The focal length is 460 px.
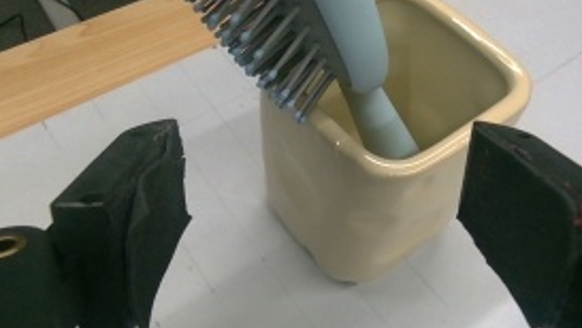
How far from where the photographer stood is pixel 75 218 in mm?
75

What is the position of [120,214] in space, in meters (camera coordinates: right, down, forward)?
(-0.029, 0.009, 0.079)

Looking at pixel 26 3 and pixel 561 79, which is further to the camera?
pixel 26 3

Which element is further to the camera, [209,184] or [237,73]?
[237,73]

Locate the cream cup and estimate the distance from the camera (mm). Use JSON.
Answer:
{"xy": [393, 173], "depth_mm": 143}

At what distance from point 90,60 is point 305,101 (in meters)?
0.260

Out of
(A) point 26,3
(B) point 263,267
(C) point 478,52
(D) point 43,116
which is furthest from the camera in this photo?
(A) point 26,3

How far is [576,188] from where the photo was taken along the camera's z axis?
78 millimetres

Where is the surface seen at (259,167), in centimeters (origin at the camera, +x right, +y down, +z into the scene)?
(-1.9, 0.2, 27.2)

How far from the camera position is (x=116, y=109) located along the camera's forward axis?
0.962ft

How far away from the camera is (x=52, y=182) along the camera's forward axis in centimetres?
26.3

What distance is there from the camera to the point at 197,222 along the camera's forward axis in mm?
251

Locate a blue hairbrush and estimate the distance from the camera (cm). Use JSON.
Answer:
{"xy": [297, 7], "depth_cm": 11.6}

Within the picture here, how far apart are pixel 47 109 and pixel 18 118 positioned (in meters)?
0.019

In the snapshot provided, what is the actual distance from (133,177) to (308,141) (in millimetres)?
84

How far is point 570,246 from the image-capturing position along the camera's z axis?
0.075 metres

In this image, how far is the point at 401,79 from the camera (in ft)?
0.738

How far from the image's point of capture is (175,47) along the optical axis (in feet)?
1.151
